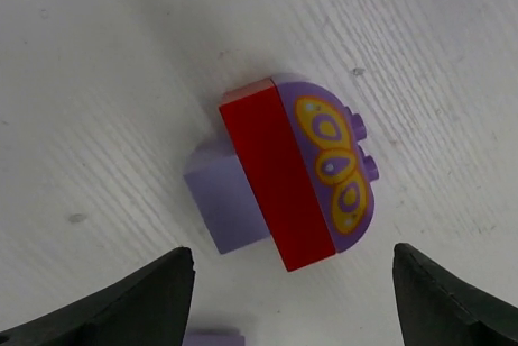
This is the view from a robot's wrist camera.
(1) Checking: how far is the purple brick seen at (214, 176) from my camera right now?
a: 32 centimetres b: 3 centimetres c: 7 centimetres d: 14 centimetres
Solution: d: 14 centimetres
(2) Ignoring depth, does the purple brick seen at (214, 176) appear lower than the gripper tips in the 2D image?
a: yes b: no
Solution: b: no
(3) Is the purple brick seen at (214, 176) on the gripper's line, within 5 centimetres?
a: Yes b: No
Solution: a: Yes
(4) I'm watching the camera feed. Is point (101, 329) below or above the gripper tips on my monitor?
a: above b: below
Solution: b: below
